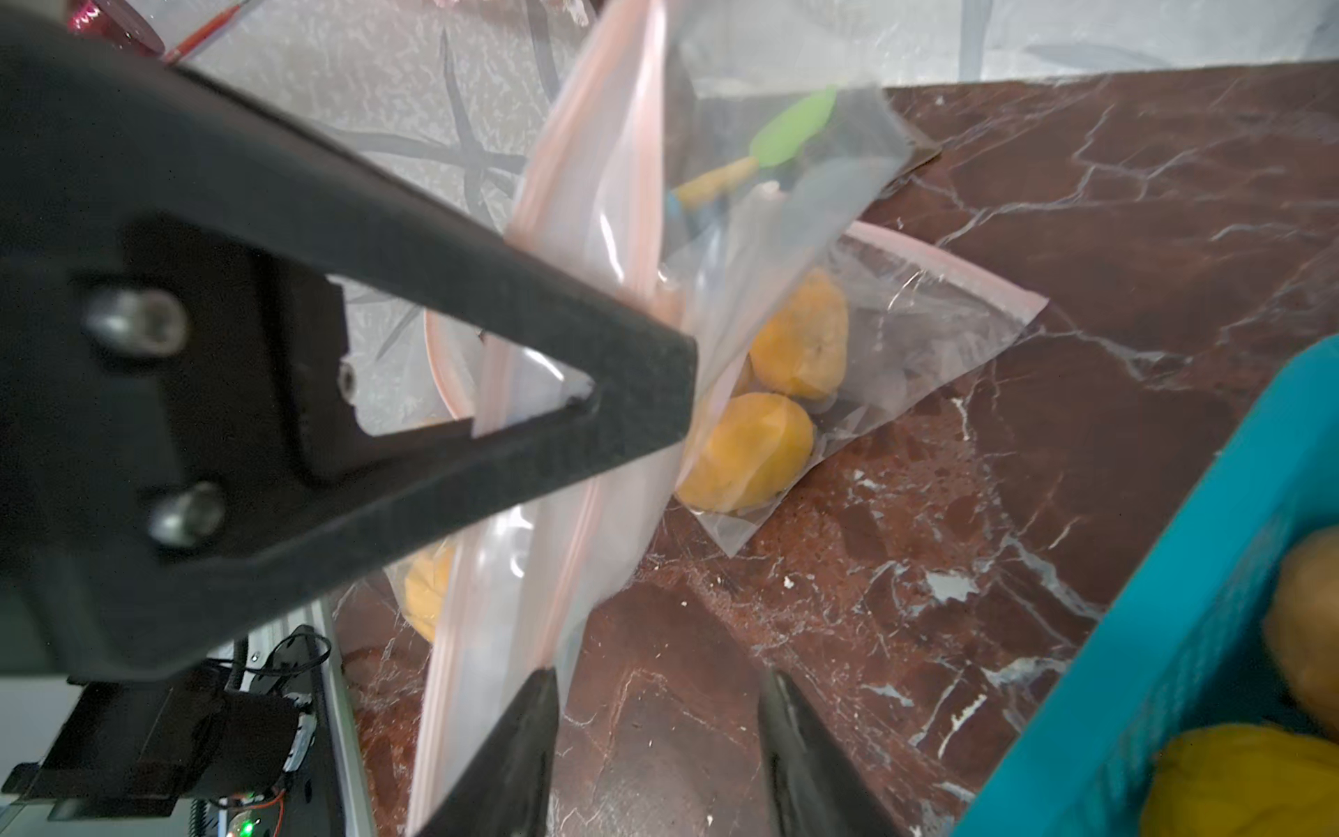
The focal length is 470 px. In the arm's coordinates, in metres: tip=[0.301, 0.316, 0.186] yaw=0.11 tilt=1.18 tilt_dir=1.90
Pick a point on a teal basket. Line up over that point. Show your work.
Teal basket: at (1174, 669)
Where the gripper would land: (831, 763)
Gap right in the image ≈ 0.105 m
Gap up in the image ≈ 0.011 m
Image right, in the arm's axes = (cos(yaw), sin(yaw)) = (cos(0.11), sin(0.11)) = (0.994, 0.110)
Image up, in the arm's axes = (-sin(yaw), cos(yaw)) = (-0.110, 0.994)
Move = gap right * image right + gap up * image up = 0.105 * (0.994, 0.110) + 0.011 * (-0.110, 0.994) = (0.103, 0.022) m
New position = tip + move = (0.301, 0.316) + (0.103, 0.022) = (0.404, 0.338) m
Length of the move = sqrt(0.103^2 + 0.022^2) = 0.105 m
Already lined up (within 0.02 m)? 0.105 >= 0.02, so no
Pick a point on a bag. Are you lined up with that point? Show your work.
Bag: at (895, 318)
Where the gripper would land: (831, 763)
Gap right in the image ≈ 0.093 m
Gap up in the image ≈ 0.230 m
Image right, in the arm's axes = (cos(yaw), sin(yaw)) = (cos(0.11), sin(0.11)) = (0.994, 0.110)
Image up, in the arm's axes = (-sin(yaw), cos(yaw)) = (-0.110, 0.994)
Move = gap right * image right + gap up * image up = 0.093 * (0.994, 0.110) + 0.230 * (-0.110, 0.994) = (0.067, 0.239) m
New position = tip + move = (0.301, 0.316) + (0.067, 0.239) = (0.368, 0.555) m
Length of the move = sqrt(0.067^2 + 0.239^2) = 0.248 m
Lined up (within 0.02 m)? 0.248 >= 0.02, so no
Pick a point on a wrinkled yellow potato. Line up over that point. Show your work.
Wrinkled yellow potato: at (750, 463)
Where the gripper would land: (831, 763)
Gap right in the image ≈ -0.006 m
Gap up in the image ≈ 0.125 m
Image right, in the arm's axes = (cos(yaw), sin(yaw)) = (cos(0.11), sin(0.11)) = (0.994, 0.110)
Image up, in the arm's axes = (-sin(yaw), cos(yaw)) = (-0.110, 0.994)
Move = gap right * image right + gap up * image up = -0.006 * (0.994, 0.110) + 0.125 * (-0.110, 0.994) = (-0.020, 0.124) m
New position = tip + move = (0.301, 0.316) + (-0.020, 0.124) = (0.281, 0.440) m
Length of the move = sqrt((-0.020)^2 + 0.124^2) = 0.126 m
Already lined up (within 0.02 m)? 0.126 >= 0.02, so no
